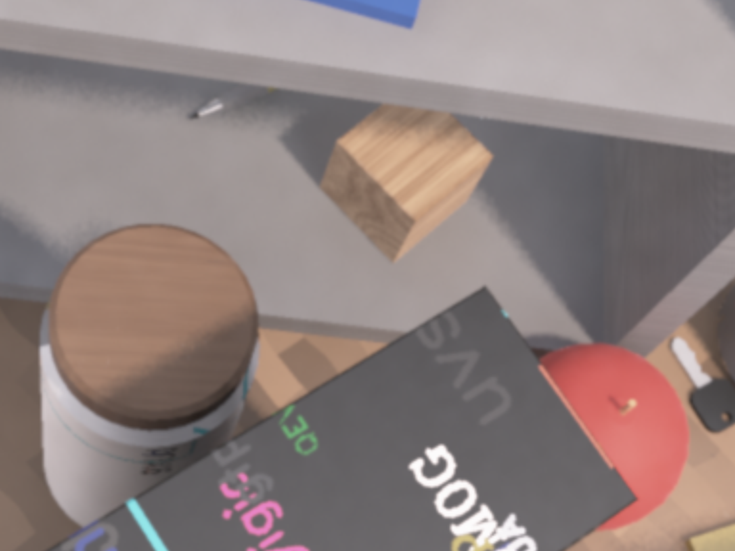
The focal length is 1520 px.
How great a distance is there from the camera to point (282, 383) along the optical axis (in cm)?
57.3

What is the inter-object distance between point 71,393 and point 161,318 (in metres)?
0.03

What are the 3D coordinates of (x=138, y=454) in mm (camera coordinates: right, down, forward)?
(-65, 51, 428)

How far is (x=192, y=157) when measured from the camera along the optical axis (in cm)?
58.4

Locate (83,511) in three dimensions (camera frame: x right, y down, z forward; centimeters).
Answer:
(-9.6, 8.0, 51.2)

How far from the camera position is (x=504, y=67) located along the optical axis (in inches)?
16.03

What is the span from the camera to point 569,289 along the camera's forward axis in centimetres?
59.3

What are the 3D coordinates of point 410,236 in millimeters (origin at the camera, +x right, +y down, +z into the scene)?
(16, -14, 563)

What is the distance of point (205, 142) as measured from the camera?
588mm

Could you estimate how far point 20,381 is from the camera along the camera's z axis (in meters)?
0.55

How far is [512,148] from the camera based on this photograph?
24.10 inches

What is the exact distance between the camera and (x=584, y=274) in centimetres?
59.7

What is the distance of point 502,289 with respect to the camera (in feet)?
1.93
